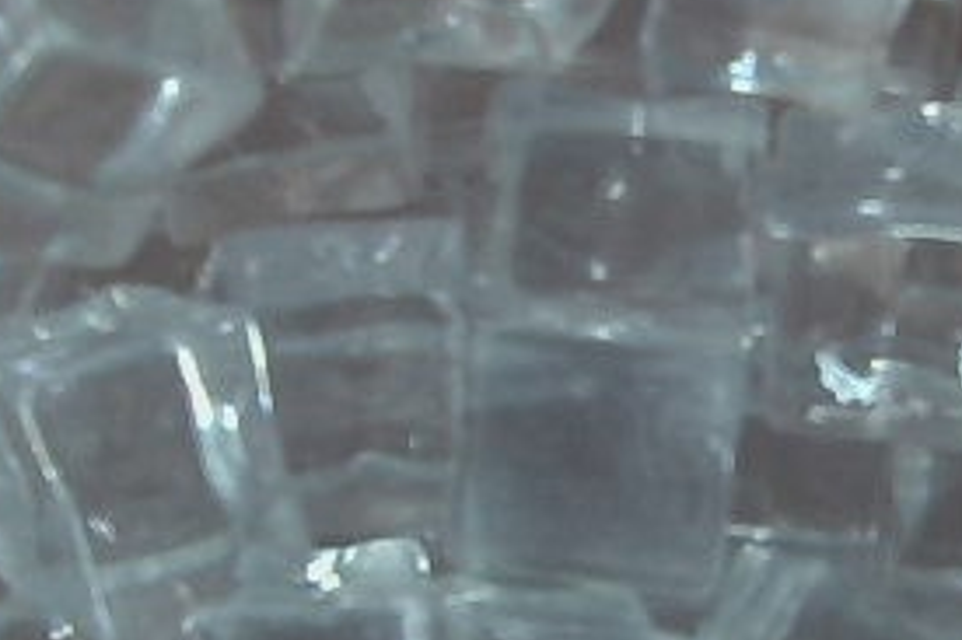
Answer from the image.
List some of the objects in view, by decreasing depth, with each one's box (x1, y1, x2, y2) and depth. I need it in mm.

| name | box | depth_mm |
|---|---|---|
| clear plastic cube | [206, 217, 465, 546] | 142 |
| clear plastic cube | [458, 325, 745, 609] | 139 |
| clear plastic cube | [483, 80, 766, 332] | 139 |

